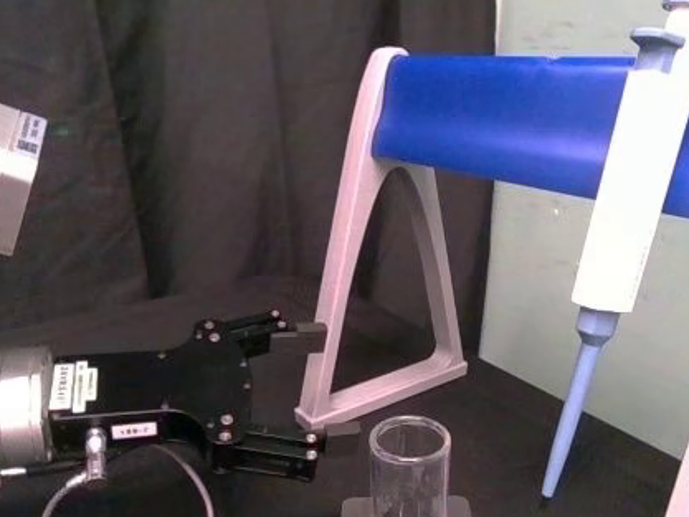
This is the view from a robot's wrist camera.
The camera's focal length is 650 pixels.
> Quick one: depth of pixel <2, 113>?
23.7 centimetres
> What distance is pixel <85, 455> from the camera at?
31.4 centimetres
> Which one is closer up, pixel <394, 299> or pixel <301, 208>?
pixel <301, 208>
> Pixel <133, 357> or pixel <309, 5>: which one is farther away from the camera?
pixel <309, 5>
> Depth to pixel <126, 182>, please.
71.6 centimetres
